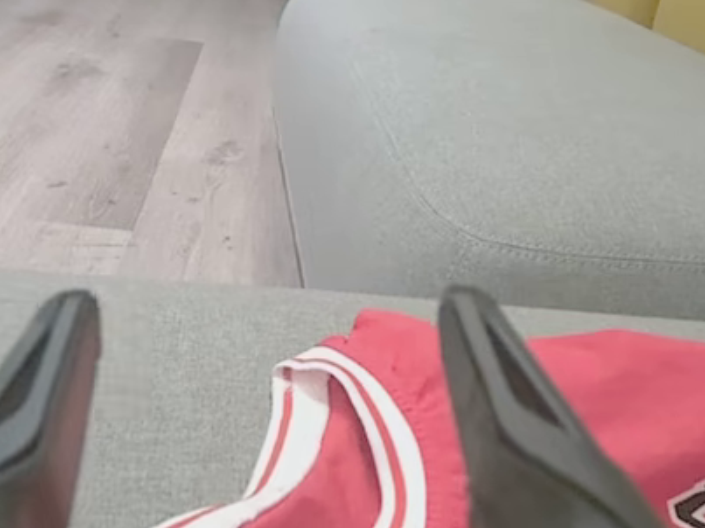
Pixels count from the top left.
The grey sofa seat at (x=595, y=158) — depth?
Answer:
69.4 cm
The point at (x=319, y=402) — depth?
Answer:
31.3 cm
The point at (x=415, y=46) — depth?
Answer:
98.0 cm
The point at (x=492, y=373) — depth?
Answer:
8.9 cm
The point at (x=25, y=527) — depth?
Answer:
7.4 cm
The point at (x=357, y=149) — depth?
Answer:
79.7 cm
